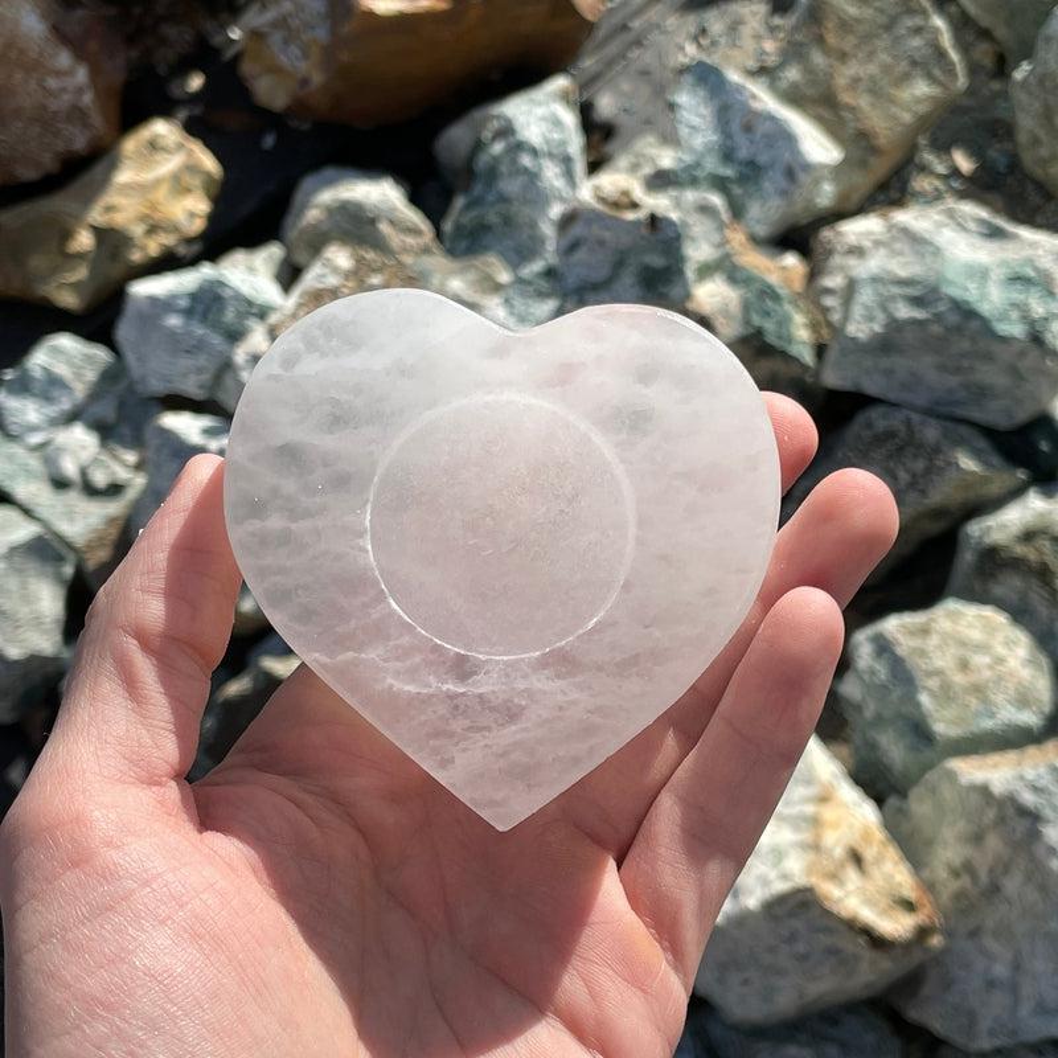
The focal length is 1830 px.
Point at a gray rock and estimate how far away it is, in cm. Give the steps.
Pixel: (816, 907)
Edges: (761, 1024), (866, 796)
Apparent size = √((866 − 761)² + (1024 − 796)²) = 251 px
True size ≈ 5.5 cm
Distance from the camera = focal length × true size ÷ apparent size = 1830 × 5.5 ÷ 251 = 40.1 cm
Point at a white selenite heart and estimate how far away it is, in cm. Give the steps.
Pixel: (503, 524)
Edges: (229, 472), (761, 575)
Apparent size = √((761 − 229)² + (575 − 472)²) = 542 px
True size ≈ 10.4 cm
Distance from the camera = focal length × true size ÷ apparent size = 1830 × 10.4 ÷ 542 = 35.1 cm
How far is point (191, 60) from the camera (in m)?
0.579
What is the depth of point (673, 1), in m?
0.591
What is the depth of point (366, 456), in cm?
35.3
